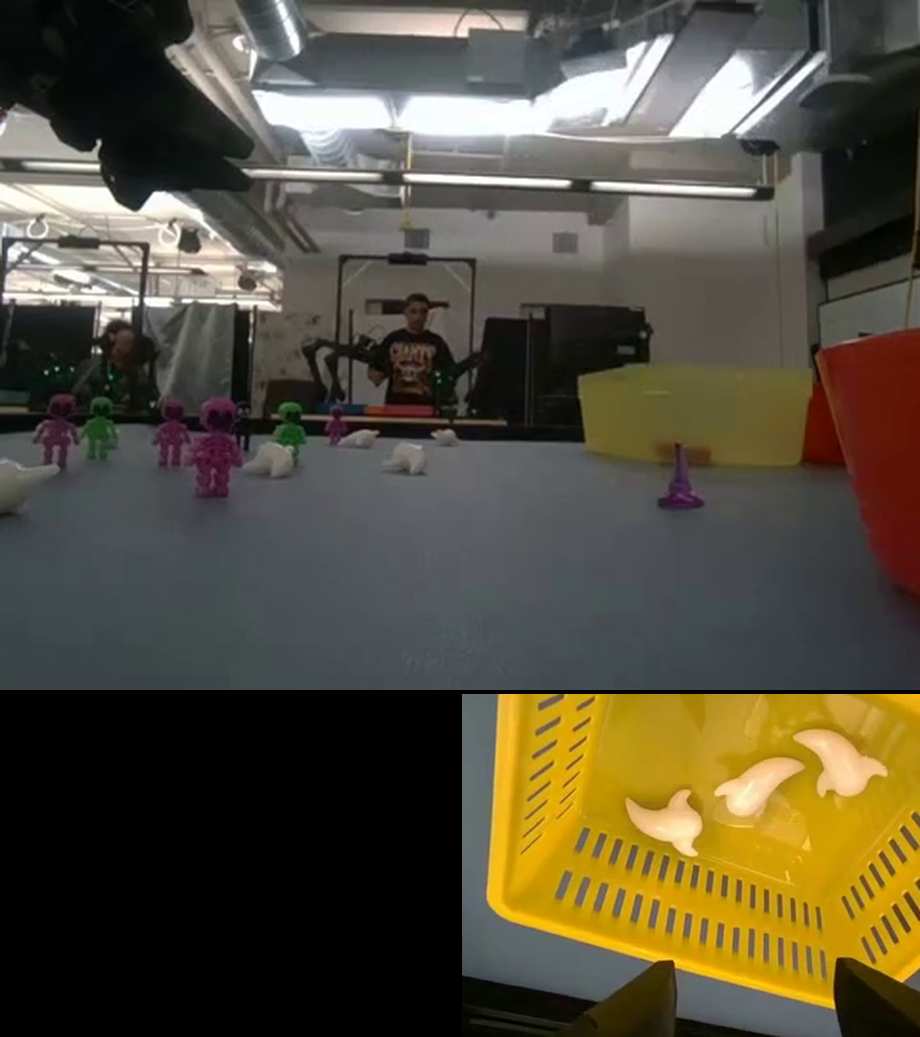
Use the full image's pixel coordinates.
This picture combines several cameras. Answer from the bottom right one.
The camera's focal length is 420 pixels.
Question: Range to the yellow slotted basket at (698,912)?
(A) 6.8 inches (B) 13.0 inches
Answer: (A)

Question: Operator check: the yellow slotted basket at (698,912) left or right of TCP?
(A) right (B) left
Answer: (B)

